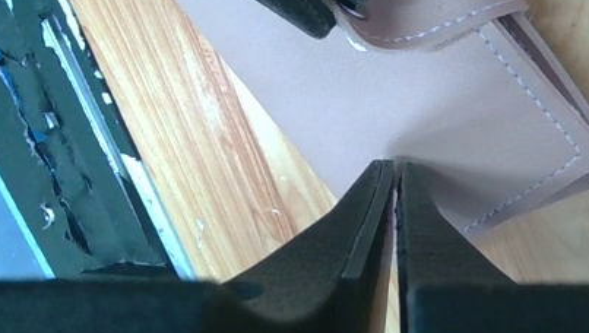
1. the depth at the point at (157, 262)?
29.6 cm
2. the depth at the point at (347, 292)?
7.7 cm
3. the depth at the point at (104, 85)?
25.5 cm
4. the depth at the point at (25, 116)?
30.3 cm
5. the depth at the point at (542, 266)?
16.0 cm
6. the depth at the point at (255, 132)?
21.1 cm
